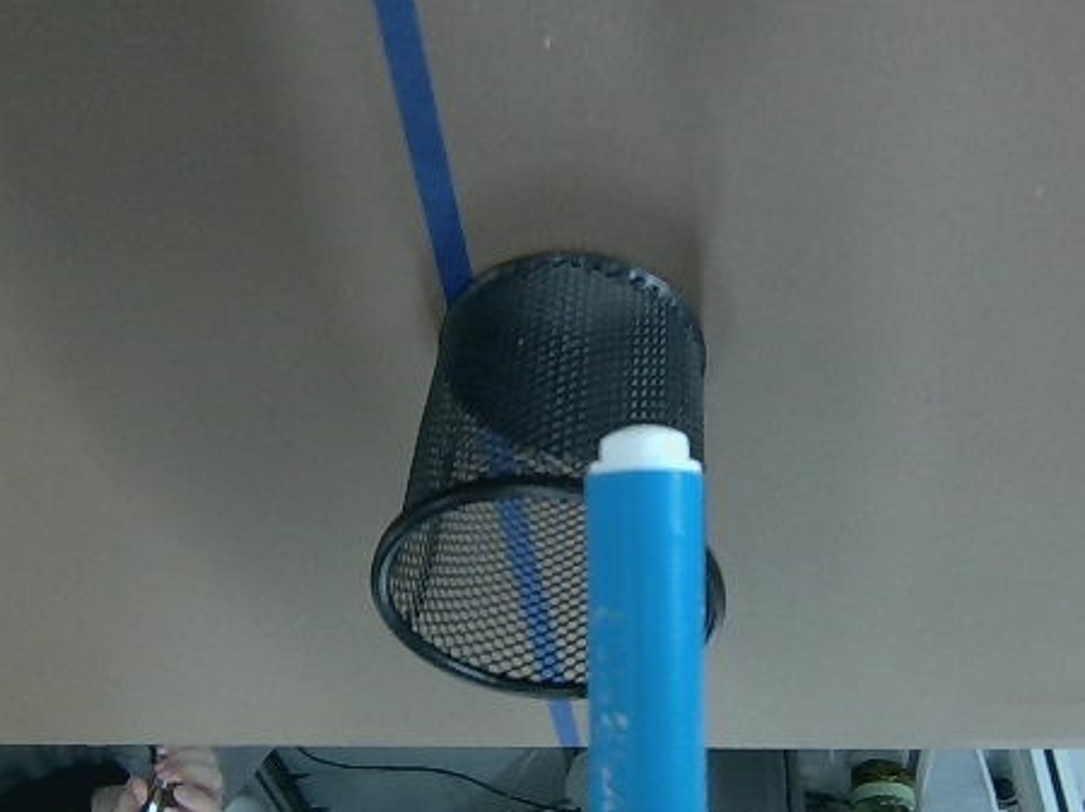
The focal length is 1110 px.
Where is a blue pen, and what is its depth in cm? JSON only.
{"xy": [642, 480], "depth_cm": 12.6}
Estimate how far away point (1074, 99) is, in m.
0.275
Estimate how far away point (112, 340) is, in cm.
35.9
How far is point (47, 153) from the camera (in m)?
0.310
